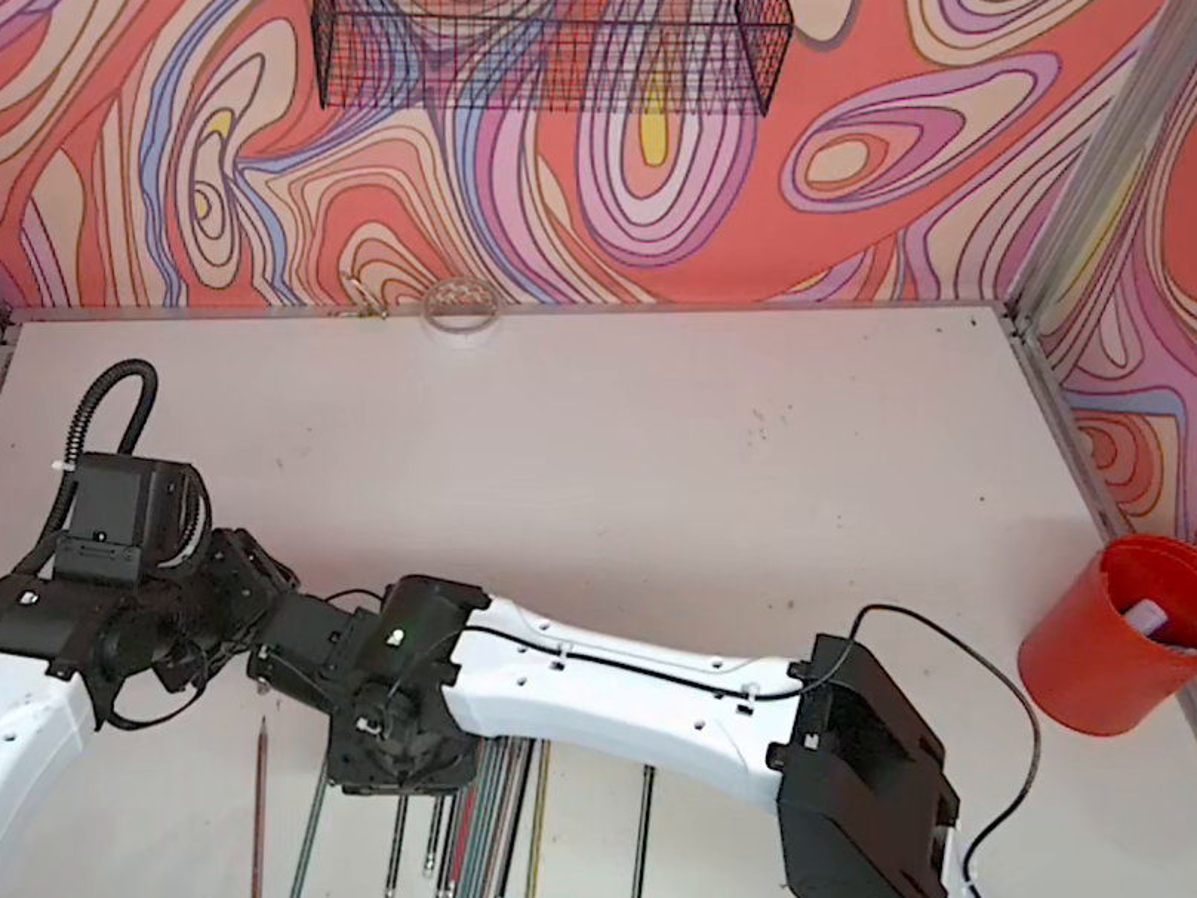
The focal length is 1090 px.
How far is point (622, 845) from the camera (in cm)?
86.0
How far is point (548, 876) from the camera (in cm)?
84.7
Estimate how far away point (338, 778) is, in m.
0.731
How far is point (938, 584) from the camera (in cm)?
102.1
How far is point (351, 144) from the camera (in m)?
1.104
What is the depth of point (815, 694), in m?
0.513
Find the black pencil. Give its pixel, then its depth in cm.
(645, 817), 87.1 cm
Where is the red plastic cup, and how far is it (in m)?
(1108, 652), 0.823 m
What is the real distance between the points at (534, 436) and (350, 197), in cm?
31.8
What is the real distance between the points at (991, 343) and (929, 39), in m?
0.365
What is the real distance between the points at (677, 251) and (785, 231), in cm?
11.8
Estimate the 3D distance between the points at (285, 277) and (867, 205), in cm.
63.8
